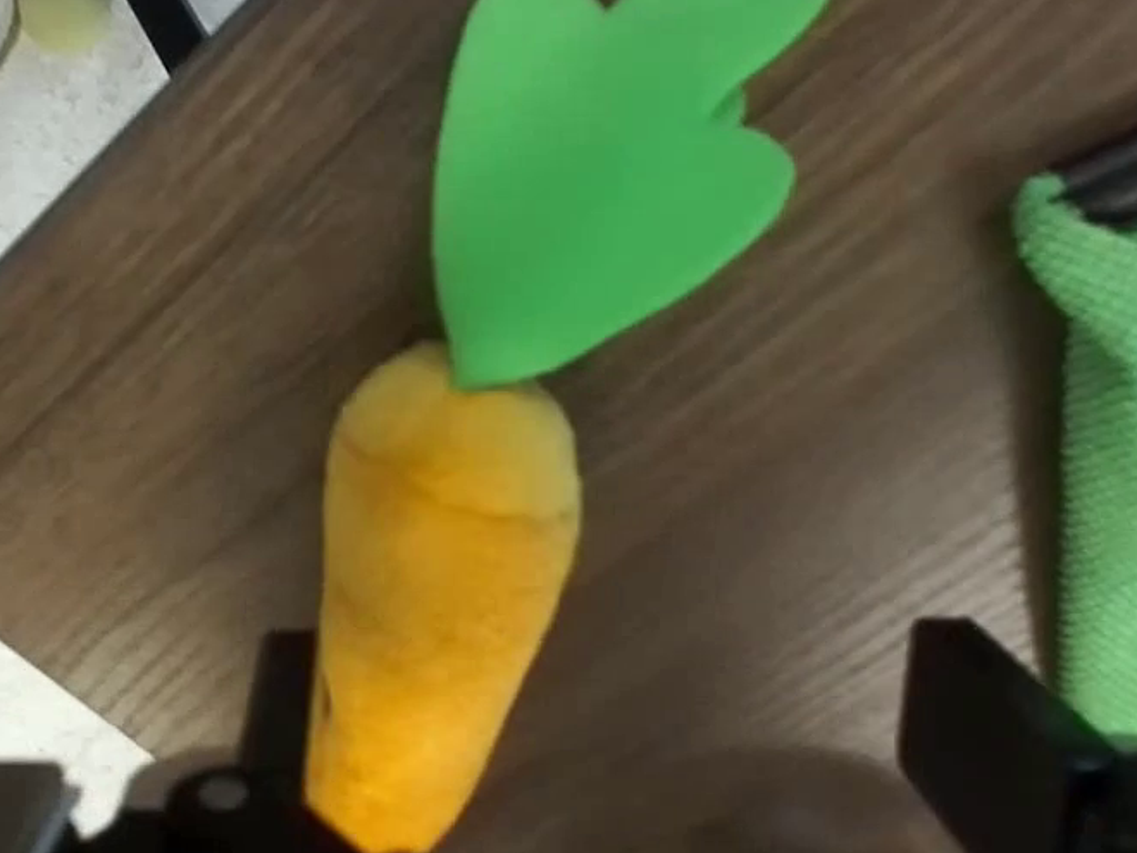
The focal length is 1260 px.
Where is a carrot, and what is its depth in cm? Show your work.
Location: (453, 473)
Edge pixels: (322, 595), (553, 610)
Apparent span = sqrt((553 - 322)^2 + (610 - 595)^2) = 231 px
Real span: about 3.4 cm
Depth = focal length * real span / apparent span = 1260 * 3.4 / 231 = 18.5 cm
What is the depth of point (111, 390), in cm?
20.1
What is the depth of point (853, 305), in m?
0.196
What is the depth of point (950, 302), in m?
0.196
